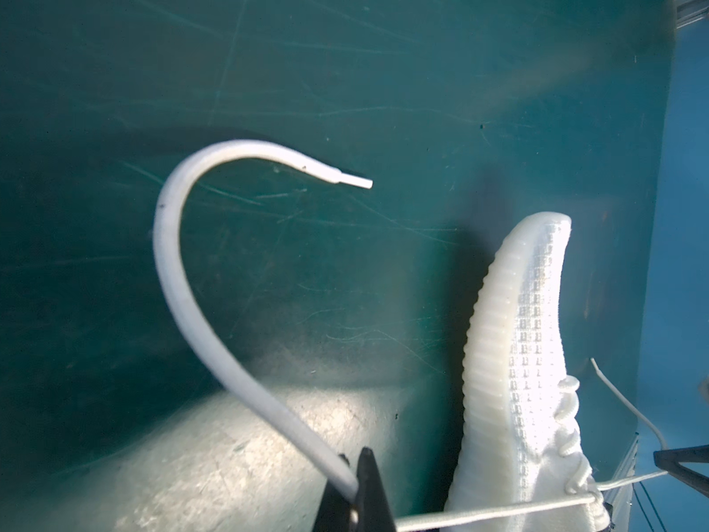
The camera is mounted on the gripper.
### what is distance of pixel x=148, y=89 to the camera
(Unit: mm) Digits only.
90

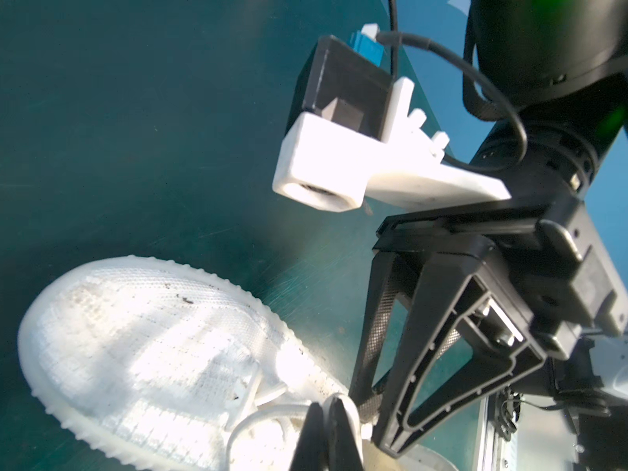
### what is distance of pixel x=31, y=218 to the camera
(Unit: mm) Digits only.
132

